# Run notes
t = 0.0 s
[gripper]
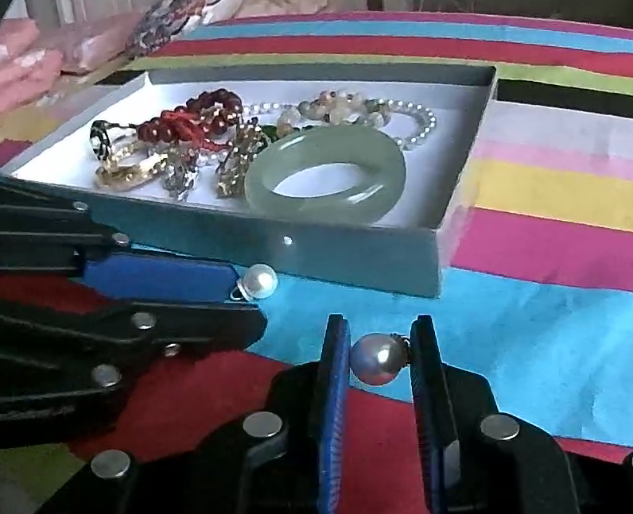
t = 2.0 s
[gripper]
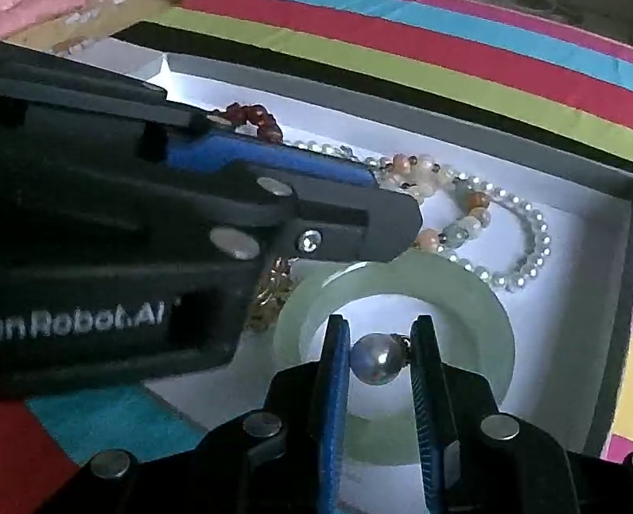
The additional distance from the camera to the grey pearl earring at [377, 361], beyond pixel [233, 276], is 2.2 inches.
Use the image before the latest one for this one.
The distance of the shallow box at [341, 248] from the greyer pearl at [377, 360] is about 2.7 inches.
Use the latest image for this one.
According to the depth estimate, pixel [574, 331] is 6.4 inches from the camera.
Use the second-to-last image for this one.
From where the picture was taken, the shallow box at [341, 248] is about 7.1 inches away.
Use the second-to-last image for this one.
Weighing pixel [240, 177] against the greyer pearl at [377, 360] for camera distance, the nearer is the greyer pearl at [377, 360].
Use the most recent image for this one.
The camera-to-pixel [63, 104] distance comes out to 4.0 inches.
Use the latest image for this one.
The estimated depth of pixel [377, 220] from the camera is 4.5 inches.
